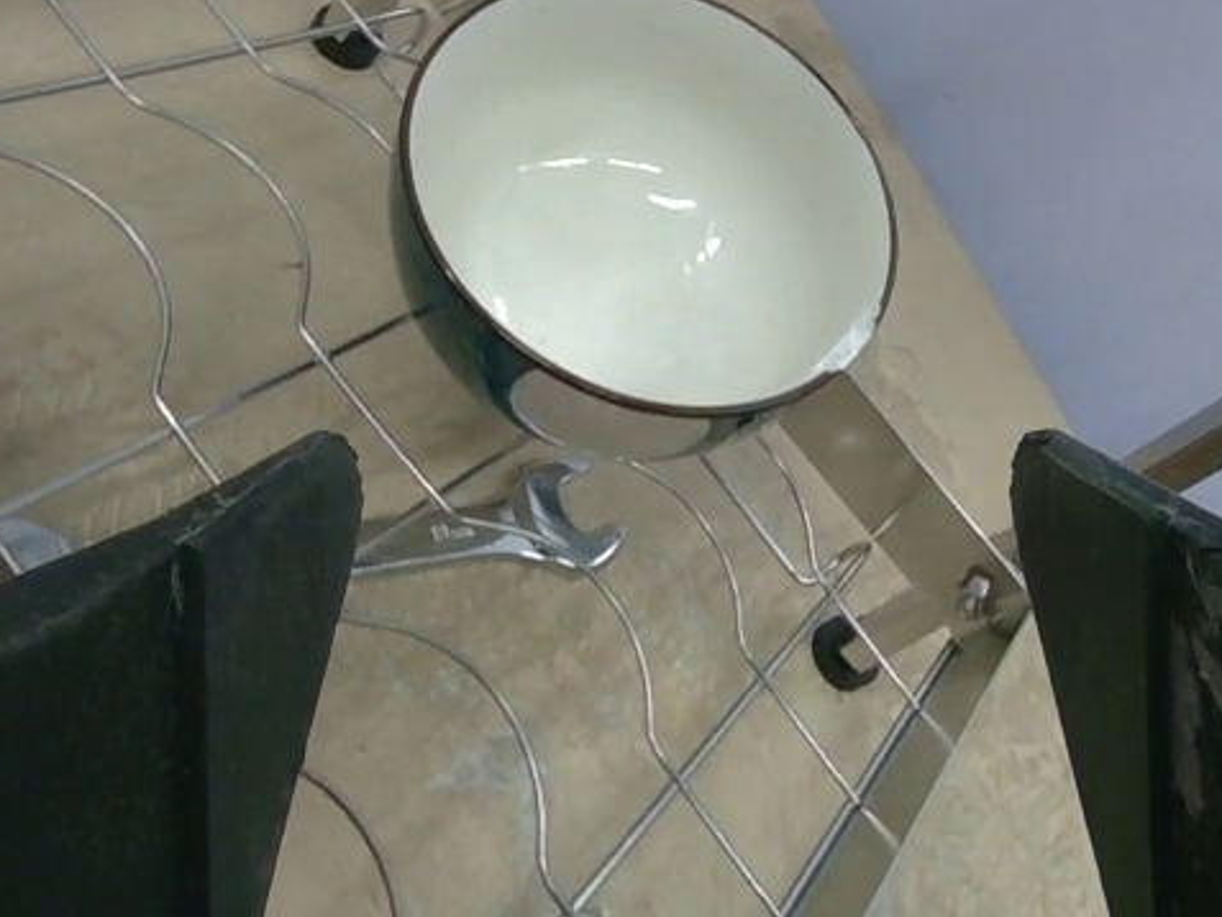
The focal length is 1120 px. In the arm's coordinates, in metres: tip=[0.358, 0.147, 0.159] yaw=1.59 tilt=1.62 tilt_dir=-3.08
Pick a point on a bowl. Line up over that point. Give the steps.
Bowl: at (641, 208)
Where the gripper would land: (313, 795)
Gap right in the image: about 0.019 m
Gap up in the image: about 0.113 m
Image right, in the arm's axes = (cos(yaw), sin(yaw)) = (cos(1.59), sin(1.59)) = (-0.019, 1.000)
Image up, in the arm's axes = (-sin(yaw), cos(yaw)) = (-1.000, -0.019)
Move = gap right * image right + gap up * image up = 0.019 * (-0.019, 1.000) + 0.113 * (-1.000, -0.019) = (-0.113, 0.017) m
New position = tip + move = (0.358, 0.147) + (-0.113, 0.017) = (0.245, 0.164) m
Length of the move = sqrt((-0.113)^2 + 0.017^2) = 0.114 m
Lined up before the move (within 0.02 m)? 0.114 >= 0.02, so no
